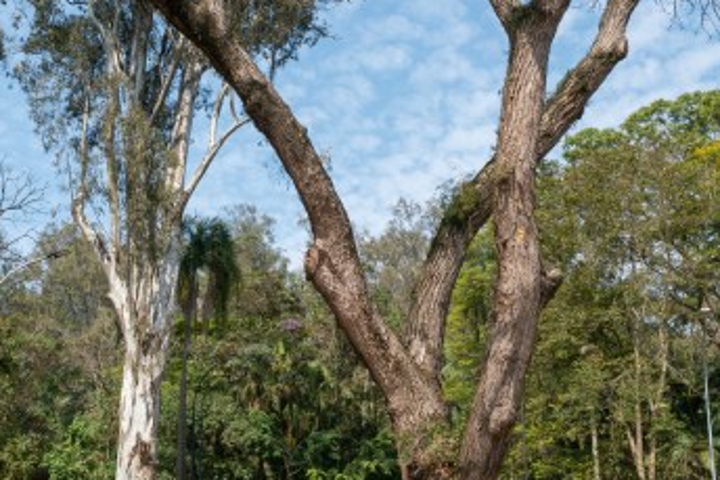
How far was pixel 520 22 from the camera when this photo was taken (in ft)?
28.9

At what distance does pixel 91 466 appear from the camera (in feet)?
145

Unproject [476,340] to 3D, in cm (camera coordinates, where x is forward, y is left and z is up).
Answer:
(4278, -411, -355)

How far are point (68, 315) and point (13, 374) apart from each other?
94.8 feet

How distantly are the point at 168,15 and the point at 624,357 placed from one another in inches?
1201

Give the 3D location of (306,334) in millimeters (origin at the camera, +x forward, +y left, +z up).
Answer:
(49239, 2261, -3896)

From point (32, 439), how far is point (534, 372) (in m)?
19.2

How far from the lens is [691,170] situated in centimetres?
3262

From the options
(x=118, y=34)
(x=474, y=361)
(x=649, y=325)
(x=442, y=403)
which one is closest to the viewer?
(x=442, y=403)

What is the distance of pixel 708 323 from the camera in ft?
102

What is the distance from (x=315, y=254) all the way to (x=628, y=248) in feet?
85.5

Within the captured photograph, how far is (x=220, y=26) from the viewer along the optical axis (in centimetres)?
846

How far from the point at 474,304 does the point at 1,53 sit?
1835 cm

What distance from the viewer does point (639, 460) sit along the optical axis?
114 feet

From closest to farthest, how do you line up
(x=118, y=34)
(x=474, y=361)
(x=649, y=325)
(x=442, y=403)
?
(x=442, y=403), (x=118, y=34), (x=649, y=325), (x=474, y=361)

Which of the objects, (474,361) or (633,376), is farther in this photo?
(474,361)

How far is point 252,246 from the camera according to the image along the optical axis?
58198 millimetres

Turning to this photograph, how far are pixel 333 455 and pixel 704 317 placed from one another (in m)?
20.5

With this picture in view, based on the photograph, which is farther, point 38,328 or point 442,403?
point 38,328

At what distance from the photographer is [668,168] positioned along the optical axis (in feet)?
106

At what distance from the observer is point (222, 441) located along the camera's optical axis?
46085mm

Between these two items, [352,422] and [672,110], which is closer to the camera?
[672,110]

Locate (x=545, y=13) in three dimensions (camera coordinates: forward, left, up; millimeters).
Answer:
(8786, -1385, 1698)
